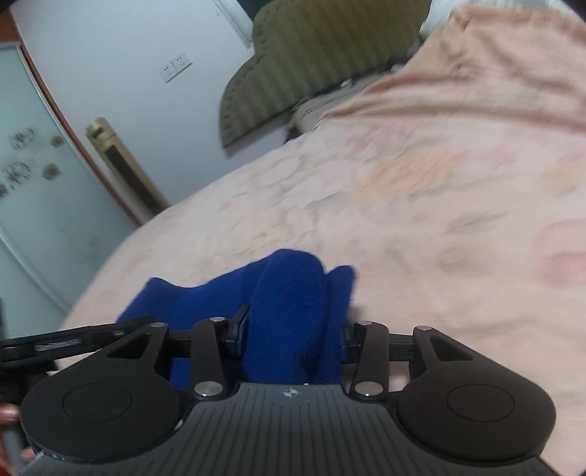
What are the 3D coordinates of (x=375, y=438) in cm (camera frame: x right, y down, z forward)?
(1.6, 3.7, 4.1)

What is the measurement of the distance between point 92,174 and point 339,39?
5.106ft

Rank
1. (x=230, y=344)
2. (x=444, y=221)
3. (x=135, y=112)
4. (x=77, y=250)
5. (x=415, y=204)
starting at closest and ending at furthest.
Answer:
(x=230, y=344)
(x=444, y=221)
(x=415, y=204)
(x=77, y=250)
(x=135, y=112)

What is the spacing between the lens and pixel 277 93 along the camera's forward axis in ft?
3.848

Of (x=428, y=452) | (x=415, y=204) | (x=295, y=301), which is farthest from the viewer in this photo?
(x=415, y=204)

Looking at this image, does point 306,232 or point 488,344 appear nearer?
point 488,344

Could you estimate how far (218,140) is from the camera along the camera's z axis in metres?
1.313

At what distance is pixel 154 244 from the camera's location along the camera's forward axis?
1.758 ft

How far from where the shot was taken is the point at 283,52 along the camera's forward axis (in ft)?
3.459

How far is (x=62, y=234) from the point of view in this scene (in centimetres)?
95.2

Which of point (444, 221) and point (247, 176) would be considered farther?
point (247, 176)

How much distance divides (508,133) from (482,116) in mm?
56

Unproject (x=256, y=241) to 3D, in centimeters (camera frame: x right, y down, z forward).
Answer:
(-3.8, -0.4, 30.6)

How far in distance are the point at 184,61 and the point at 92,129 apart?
0.566m

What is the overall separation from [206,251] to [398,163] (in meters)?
0.265

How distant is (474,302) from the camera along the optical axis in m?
0.121

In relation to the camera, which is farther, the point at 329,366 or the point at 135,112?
the point at 135,112

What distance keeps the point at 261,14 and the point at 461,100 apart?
1189 mm

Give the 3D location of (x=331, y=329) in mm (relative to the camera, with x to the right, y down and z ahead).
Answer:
(19, 40, 124)

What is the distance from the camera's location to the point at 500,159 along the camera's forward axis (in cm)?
17.6

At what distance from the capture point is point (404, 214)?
202mm

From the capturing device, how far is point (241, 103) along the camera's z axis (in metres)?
1.188

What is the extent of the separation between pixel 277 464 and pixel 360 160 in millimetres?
325
